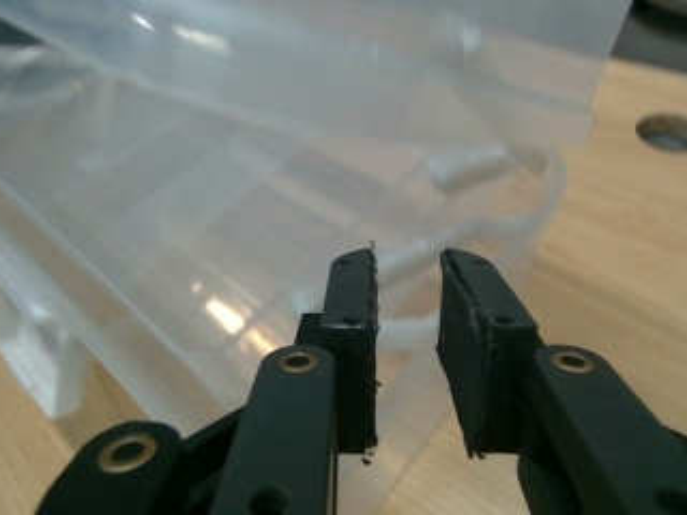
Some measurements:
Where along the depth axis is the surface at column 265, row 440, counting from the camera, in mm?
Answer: It's 56 millimeters away.
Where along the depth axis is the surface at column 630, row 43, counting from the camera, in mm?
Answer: It's 1486 millimeters away.
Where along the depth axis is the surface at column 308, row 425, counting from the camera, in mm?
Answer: It's 58 millimeters away.
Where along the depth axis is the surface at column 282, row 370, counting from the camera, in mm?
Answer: It's 70 millimeters away.
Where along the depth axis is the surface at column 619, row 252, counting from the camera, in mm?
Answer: It's 281 millimeters away.
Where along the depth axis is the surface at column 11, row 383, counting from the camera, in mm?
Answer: It's 289 millimeters away.
